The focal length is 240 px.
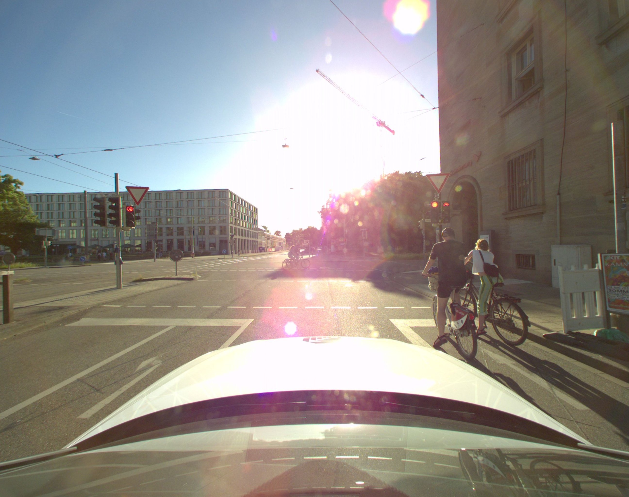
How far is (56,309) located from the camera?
596cm

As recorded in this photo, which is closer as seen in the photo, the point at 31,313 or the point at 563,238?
the point at 31,313

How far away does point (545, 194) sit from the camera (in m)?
7.77

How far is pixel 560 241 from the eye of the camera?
7.31m

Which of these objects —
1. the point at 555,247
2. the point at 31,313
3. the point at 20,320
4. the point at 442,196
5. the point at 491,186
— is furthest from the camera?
the point at 442,196

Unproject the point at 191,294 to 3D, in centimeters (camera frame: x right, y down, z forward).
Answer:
(-435, 160, 800)

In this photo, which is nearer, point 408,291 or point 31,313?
point 31,313

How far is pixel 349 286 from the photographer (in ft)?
31.9

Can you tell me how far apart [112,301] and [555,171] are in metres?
14.2

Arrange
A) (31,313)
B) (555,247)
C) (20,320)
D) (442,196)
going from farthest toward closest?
(442,196) > (555,247) > (31,313) > (20,320)

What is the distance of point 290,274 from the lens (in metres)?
13.9

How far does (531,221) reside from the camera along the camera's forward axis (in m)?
8.34

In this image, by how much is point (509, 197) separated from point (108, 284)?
18066 mm

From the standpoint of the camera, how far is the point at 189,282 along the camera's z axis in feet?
35.7

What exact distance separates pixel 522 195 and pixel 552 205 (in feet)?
4.81

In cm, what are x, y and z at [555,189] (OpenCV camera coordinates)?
(748, -178, 744)

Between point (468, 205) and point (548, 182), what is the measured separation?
20.3ft

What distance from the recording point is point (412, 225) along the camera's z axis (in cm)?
4277

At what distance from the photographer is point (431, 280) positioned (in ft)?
13.5

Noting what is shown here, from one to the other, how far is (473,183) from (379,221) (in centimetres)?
2987

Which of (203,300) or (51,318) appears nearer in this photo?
(51,318)

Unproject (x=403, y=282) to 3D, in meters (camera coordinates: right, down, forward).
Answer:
(3.80, 1.57, 10.51)

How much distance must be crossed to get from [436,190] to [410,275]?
208 inches
